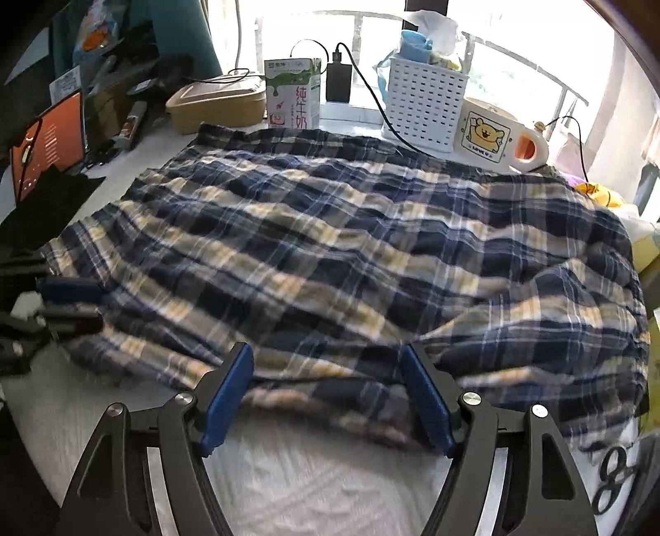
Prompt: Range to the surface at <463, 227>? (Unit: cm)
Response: About 15.1 centimeters.

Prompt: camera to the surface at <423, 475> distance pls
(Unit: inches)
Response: I'd say 3.6 inches.

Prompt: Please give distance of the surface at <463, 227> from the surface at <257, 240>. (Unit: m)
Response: I get 0.136 meters.

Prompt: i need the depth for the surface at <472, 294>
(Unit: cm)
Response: The camera is 13.1 centimeters from the surface at <472, 294>.

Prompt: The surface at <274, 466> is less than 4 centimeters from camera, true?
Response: no

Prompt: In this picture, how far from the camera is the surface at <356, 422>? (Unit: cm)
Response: I'd estimate 9.8 centimeters.

